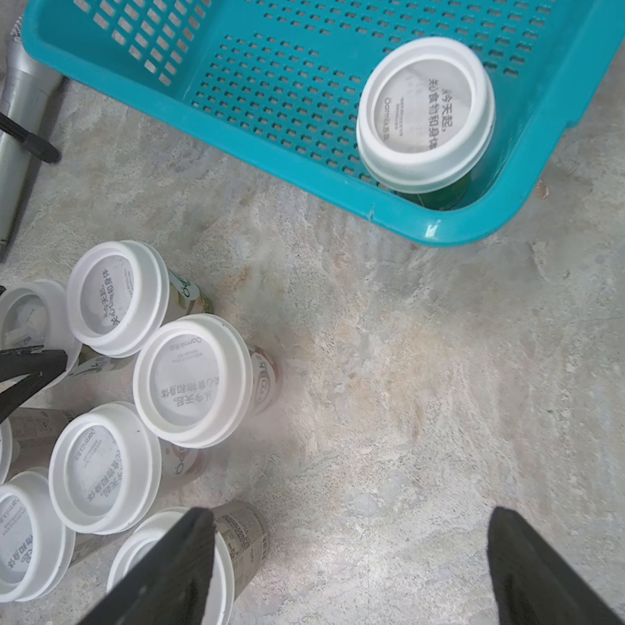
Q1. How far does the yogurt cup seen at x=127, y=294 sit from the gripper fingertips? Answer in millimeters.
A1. About 210 mm

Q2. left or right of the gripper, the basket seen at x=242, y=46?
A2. Left

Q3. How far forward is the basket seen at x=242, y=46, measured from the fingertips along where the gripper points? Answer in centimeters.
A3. About 33.6 cm

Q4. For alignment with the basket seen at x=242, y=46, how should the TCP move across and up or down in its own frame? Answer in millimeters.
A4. 102 mm left, 134 mm up

